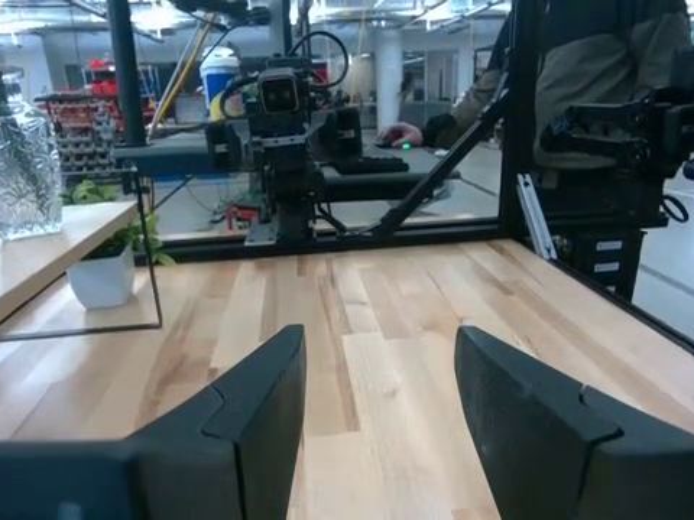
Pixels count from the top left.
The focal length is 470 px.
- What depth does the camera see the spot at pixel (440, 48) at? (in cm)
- 283.6cm.
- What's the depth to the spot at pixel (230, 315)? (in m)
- 0.576m.
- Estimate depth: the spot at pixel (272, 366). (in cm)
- 8.2cm.
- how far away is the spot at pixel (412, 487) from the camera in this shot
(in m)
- 0.341m.
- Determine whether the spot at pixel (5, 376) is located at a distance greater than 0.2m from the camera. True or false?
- True.
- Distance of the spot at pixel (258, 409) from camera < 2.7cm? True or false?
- False.
